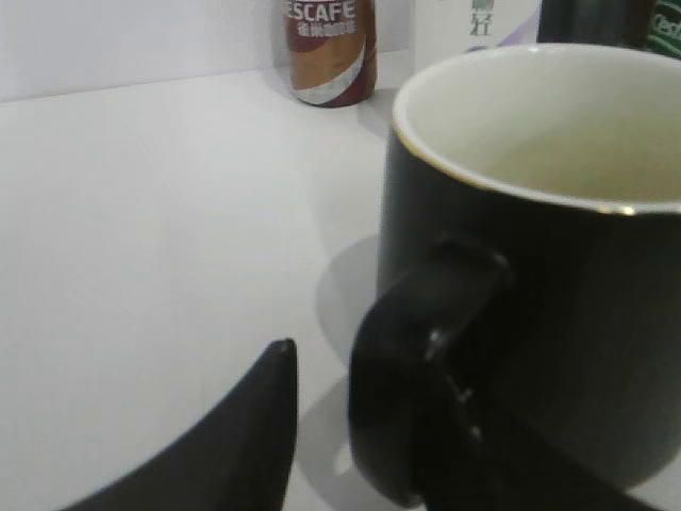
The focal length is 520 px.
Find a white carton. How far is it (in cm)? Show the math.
Position in the image: (450, 27)
Endpoints: (412, 35), (536, 35)
Size in the image = 536 − 412 = 124 px
True size ≈ 5.5 cm
Distance = focal length × true size ÷ size in the image = 520 × 5.5 ÷ 124 = 23.1 cm
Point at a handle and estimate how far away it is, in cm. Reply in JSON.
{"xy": [433, 439], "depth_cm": 9.1}
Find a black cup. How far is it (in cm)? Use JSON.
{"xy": [516, 372], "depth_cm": 9.7}
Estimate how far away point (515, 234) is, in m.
0.085
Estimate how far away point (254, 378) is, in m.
0.097
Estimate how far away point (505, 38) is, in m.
0.233
